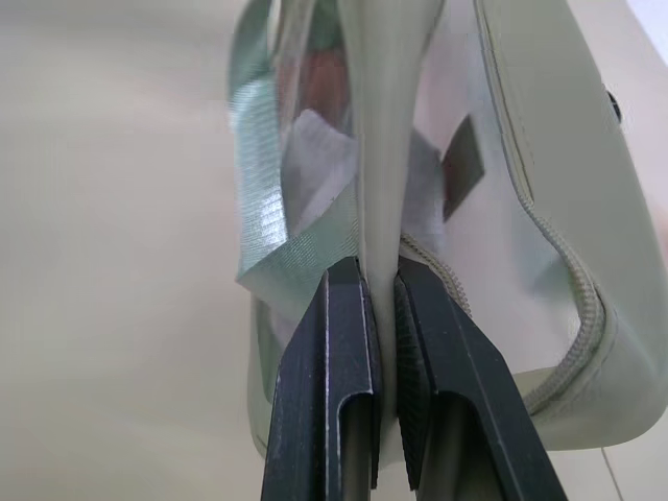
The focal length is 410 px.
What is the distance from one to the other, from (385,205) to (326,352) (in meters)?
0.03

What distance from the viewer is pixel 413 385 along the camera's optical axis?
6.4 centimetres

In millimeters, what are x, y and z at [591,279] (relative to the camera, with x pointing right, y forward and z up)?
(51, 81, -6)

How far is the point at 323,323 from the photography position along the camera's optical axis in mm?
67

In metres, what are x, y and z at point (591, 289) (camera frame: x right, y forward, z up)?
(0.050, 0.079, -0.008)

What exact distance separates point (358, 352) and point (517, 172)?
63 millimetres

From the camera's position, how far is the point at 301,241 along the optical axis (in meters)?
0.12

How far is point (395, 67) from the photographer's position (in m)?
0.08

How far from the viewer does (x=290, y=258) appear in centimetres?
12.1

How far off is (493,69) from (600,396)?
0.276ft

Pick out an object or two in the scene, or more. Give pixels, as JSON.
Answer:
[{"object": "pouch", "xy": [521, 210]}]

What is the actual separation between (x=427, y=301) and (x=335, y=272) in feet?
0.06

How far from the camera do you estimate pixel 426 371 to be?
6.0cm

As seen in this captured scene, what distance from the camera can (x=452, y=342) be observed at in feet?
0.21

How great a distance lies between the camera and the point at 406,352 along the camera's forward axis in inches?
2.66
